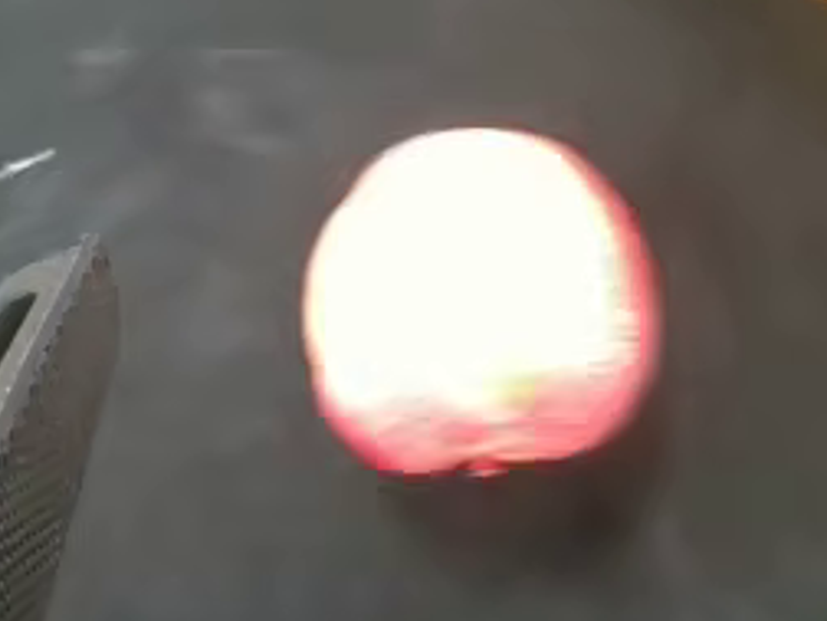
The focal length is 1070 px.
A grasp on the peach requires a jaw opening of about 7 centimeters.
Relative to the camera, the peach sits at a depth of 19 centimeters.
